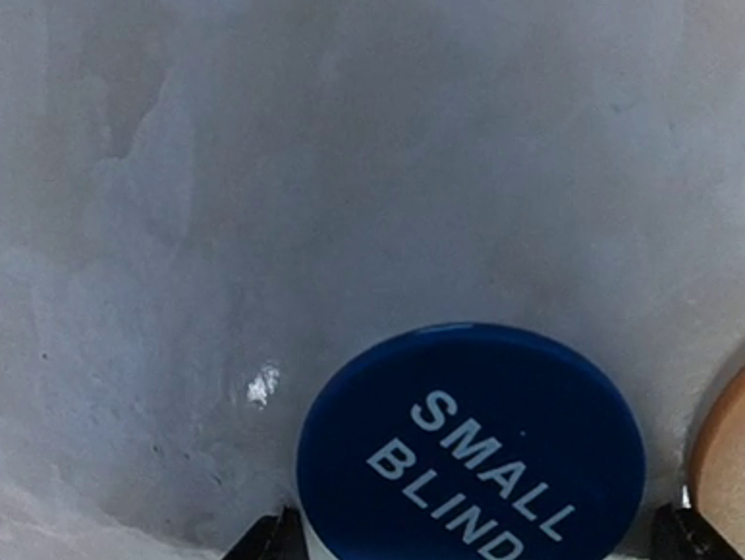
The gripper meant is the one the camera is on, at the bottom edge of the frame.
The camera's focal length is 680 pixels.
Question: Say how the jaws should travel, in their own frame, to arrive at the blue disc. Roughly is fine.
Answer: 1 millimeter to the left; 17 millimeters up; 1 millimeter forward

